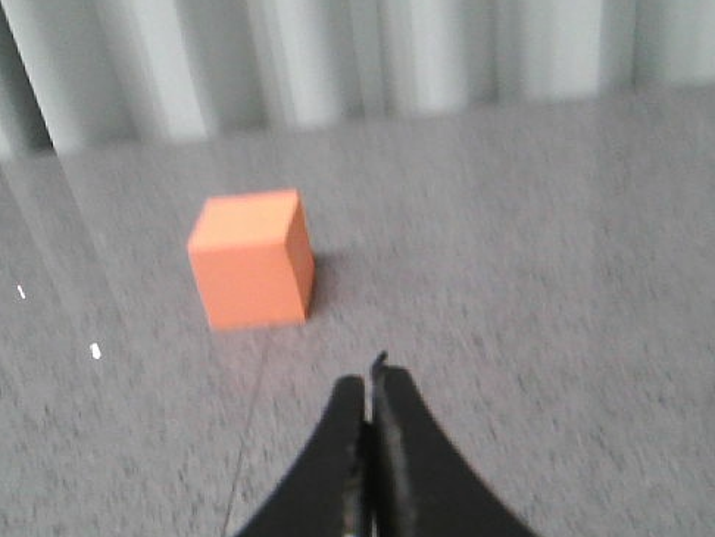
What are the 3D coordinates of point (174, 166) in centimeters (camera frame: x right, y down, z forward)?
(-17.1, -9.5, 67.3)

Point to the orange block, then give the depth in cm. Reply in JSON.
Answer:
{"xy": [252, 258], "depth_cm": 42.5}

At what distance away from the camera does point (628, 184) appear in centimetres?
53.9

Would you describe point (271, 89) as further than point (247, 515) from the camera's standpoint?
Yes

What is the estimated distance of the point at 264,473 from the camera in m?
0.358

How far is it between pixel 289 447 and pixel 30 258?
1.011 ft

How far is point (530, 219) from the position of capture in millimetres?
515

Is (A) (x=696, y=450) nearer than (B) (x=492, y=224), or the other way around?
(A) (x=696, y=450)

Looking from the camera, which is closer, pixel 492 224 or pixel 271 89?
pixel 492 224

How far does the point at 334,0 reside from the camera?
657 mm

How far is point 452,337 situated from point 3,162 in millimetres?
540

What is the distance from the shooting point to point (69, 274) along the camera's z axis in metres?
0.537

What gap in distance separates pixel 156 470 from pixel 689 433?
0.256 meters

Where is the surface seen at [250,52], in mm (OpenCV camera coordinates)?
(-106, -214, 709)

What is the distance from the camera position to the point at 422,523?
74 millimetres

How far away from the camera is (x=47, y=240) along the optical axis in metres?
0.584

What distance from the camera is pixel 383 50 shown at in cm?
69.1

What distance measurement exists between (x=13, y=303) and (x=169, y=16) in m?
0.297
